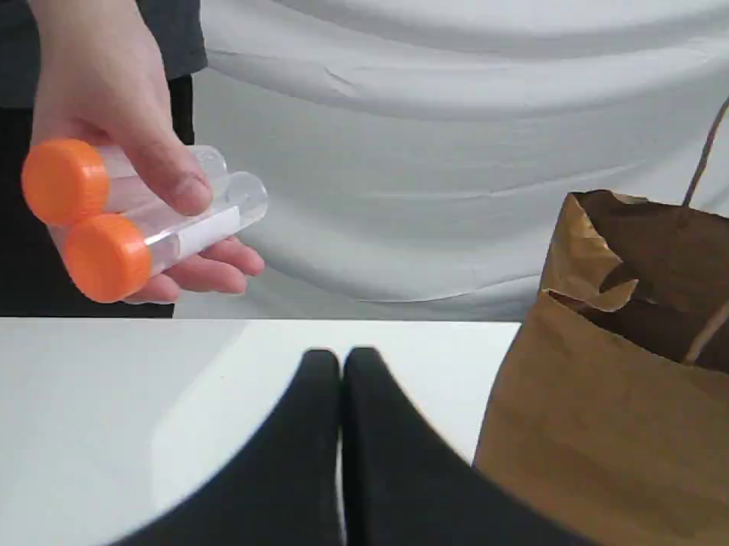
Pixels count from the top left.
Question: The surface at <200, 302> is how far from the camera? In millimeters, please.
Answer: 1367 mm.

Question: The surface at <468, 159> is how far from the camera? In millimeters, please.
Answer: 1301 mm.

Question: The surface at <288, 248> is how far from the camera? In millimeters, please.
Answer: 1344 mm.

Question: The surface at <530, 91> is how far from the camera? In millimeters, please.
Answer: 1225 mm.

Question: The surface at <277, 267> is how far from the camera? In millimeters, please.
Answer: 1365 mm.

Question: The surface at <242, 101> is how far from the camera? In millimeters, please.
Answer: 1126 mm.

